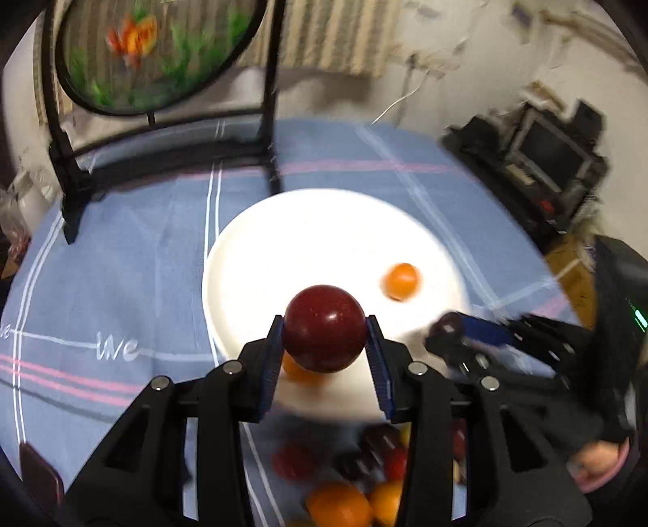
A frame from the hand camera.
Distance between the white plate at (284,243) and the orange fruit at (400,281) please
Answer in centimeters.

13.0

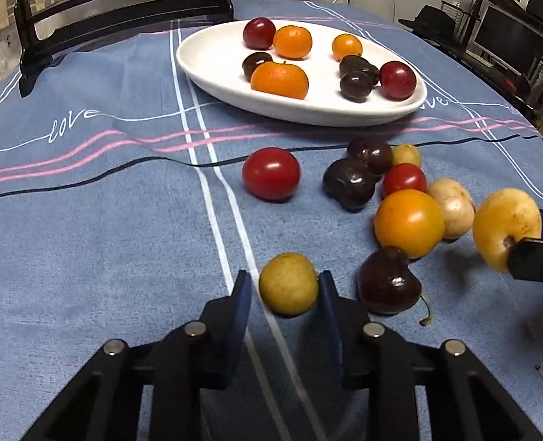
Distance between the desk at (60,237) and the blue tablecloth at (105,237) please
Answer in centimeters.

3.4

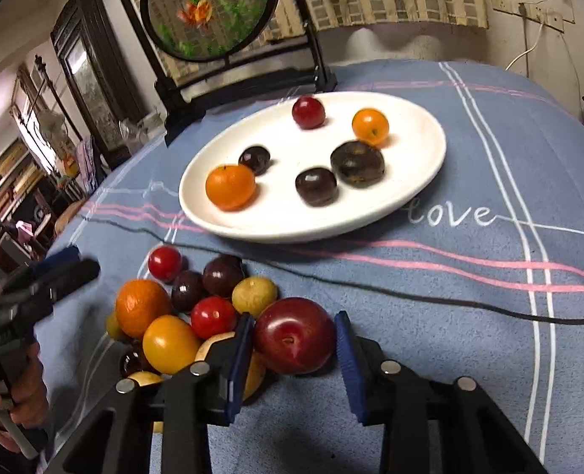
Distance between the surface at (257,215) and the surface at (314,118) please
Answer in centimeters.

15.2

